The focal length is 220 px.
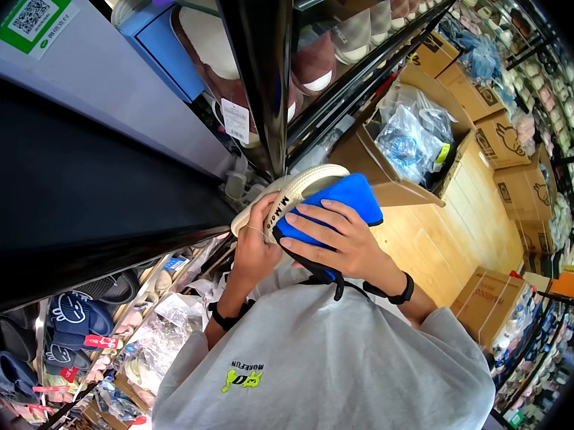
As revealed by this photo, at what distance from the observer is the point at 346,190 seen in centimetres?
29.0

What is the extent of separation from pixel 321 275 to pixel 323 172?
0.469ft

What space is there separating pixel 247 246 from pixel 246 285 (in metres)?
0.079

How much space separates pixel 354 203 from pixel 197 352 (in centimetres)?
35.9

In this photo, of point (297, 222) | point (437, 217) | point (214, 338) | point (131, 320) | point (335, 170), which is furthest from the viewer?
point (437, 217)

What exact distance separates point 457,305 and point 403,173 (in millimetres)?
1741

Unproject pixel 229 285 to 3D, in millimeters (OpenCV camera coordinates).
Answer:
(-103, 128, 373)

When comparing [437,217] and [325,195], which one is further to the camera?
[437,217]

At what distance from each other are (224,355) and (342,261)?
7.79 inches

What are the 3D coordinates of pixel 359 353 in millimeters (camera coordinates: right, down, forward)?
(103, 189, 247)

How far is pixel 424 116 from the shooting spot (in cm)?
74.6

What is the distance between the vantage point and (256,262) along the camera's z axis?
1.101 feet

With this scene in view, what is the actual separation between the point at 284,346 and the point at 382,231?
1536 mm

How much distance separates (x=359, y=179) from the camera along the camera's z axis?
0.975 ft

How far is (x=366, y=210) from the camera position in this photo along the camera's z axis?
30.0cm

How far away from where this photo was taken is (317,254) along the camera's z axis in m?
0.274

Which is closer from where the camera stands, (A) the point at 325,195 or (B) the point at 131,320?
(A) the point at 325,195

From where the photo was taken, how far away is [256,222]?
1.054 ft

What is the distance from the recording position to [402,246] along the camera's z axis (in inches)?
61.70

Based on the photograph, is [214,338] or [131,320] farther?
[131,320]

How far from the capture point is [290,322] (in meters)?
0.323

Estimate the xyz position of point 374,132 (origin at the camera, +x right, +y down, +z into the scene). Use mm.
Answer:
(384, -358, 860)

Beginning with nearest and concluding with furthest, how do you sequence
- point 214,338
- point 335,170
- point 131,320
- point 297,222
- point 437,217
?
point 297,222
point 335,170
point 214,338
point 131,320
point 437,217
